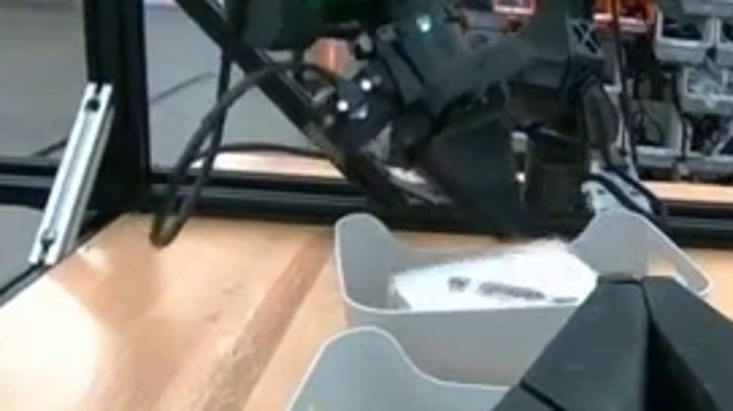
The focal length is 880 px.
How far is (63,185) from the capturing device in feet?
2.301

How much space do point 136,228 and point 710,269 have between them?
455mm

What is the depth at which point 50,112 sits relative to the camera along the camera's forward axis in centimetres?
343.2

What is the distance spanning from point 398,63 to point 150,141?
0.300 m

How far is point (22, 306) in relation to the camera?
61.2cm

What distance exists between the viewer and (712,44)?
203.9 centimetres

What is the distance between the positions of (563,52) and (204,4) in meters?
0.286

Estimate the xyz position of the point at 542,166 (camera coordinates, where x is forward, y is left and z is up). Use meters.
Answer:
(0.721, -0.147, 0.033)

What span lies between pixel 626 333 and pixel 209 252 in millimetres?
630

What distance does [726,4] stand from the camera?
2.022 m

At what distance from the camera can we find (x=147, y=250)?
70.3 cm

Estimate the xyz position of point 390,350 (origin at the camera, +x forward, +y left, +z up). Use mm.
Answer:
(408, -13, -65)

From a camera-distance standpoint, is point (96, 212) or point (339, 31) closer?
point (339, 31)

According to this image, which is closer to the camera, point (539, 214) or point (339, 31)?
point (339, 31)

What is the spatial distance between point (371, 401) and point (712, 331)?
34.0cm

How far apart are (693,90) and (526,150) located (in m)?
1.557

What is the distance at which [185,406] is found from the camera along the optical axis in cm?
49.8

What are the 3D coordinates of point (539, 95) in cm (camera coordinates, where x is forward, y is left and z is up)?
(67.6, -13.6, 8.6)

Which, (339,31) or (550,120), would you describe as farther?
(550,120)

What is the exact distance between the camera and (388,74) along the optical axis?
55.1 cm

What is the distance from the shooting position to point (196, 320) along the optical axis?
0.592 meters
